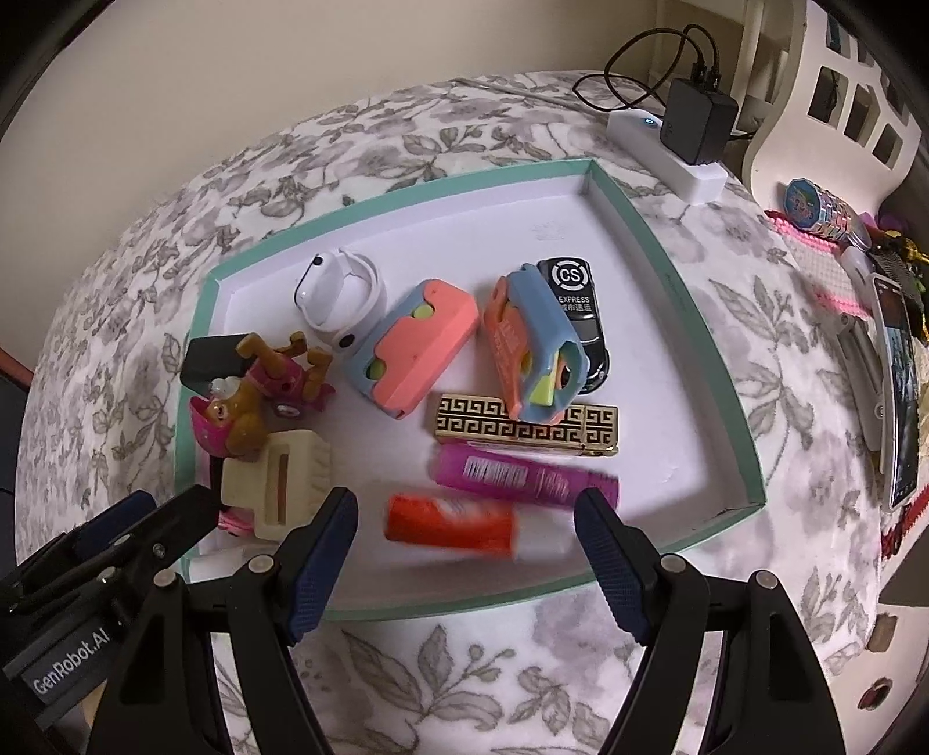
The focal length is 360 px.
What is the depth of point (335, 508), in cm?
9.8
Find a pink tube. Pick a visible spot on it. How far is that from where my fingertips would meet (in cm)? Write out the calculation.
Where the fingertips would meet: at (465, 497), depth ≈ 12.9 cm
Pink tube: at (472, 470), depth ≈ 14.7 cm
Forward = object depth − fingertip depth = 14.7 − 12.9 = 1.8 cm
Right of the fingertips ≈ 0.3 cm
Down from the fingertips ≈ -0.7 cm
Distance = √(forward² + right² + down²) = √(1.8² + 0.3² + (-0.7)²) = 2.0 cm
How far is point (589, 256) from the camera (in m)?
0.191
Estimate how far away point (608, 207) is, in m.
0.190
